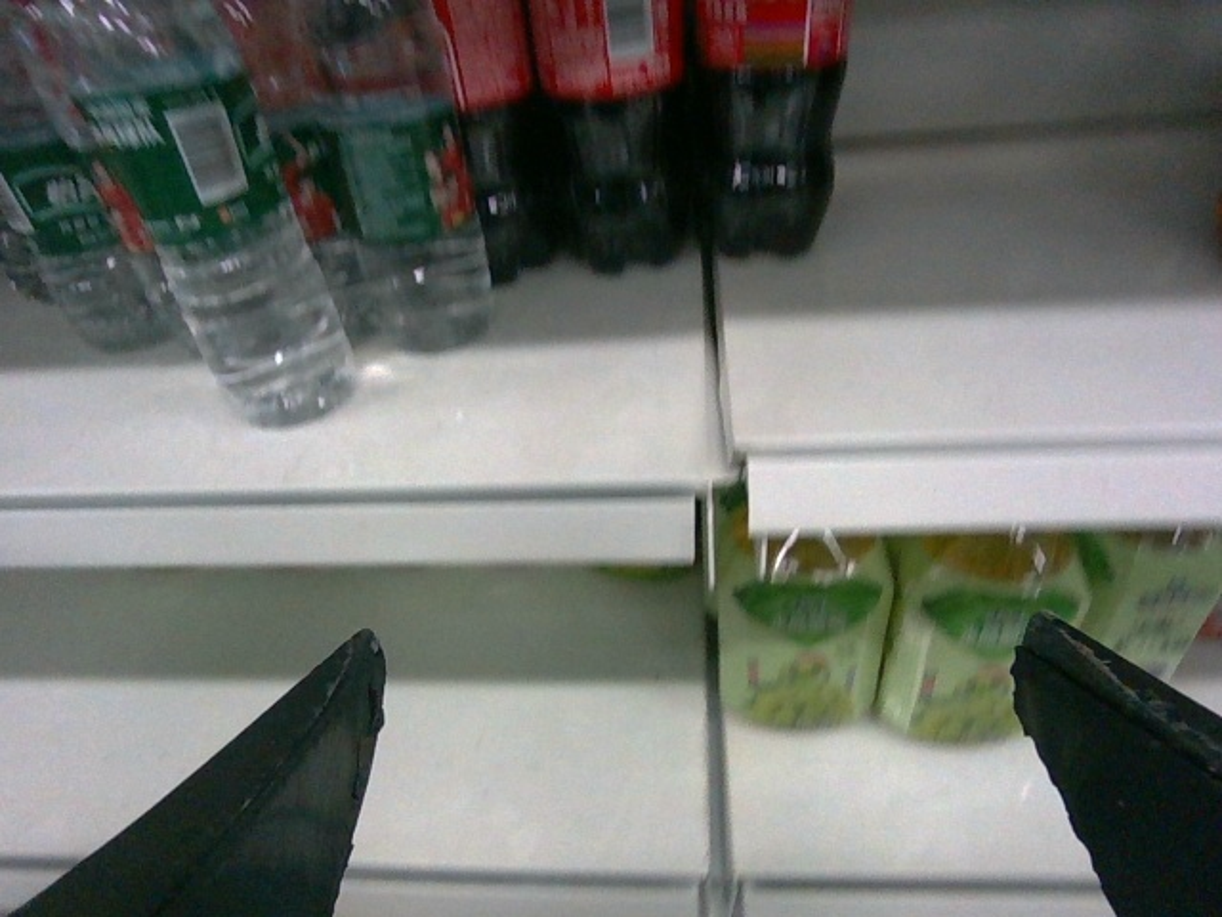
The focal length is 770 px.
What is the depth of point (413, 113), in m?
0.332
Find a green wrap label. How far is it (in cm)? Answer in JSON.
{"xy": [188, 151], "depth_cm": 28.0}
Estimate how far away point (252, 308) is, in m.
0.323
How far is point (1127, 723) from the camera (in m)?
0.080
